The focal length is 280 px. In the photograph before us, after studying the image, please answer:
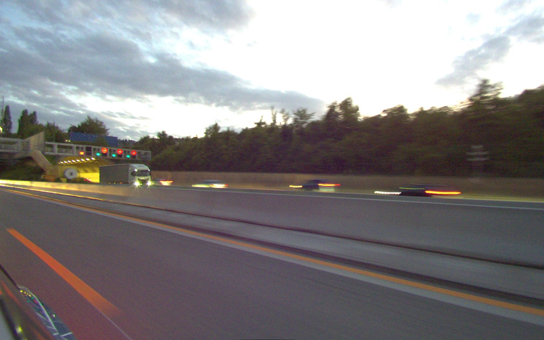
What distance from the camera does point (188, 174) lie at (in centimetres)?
6066

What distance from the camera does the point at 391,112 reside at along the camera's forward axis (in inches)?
1812

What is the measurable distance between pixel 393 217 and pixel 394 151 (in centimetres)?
3343

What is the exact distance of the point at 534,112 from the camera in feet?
97.6

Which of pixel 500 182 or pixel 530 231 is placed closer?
pixel 530 231

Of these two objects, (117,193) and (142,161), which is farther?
(142,161)

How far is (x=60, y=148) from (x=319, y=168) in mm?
75610

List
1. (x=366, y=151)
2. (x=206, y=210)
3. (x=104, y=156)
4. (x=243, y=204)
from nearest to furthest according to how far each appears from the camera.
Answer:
1. (x=243, y=204)
2. (x=206, y=210)
3. (x=366, y=151)
4. (x=104, y=156)

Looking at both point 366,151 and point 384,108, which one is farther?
point 384,108

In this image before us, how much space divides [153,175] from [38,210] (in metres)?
62.2

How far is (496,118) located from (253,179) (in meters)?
34.2

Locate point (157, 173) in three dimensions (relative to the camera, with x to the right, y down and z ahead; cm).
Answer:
(-2730, 108, 6988)

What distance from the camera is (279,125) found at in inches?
2266

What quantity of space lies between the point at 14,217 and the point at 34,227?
3154 millimetres

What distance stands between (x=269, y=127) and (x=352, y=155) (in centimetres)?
2291

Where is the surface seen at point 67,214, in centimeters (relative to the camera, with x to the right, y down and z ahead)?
(-773, 169, 1088)

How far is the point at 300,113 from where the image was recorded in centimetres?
6035

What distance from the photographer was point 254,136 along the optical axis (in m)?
61.4

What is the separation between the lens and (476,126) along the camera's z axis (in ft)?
119

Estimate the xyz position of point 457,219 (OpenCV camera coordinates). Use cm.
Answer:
(319, 82, 477)

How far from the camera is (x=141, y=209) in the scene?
11.4 meters

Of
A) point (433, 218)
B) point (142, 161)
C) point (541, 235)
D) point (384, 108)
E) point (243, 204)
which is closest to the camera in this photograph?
point (541, 235)

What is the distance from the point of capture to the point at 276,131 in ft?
167
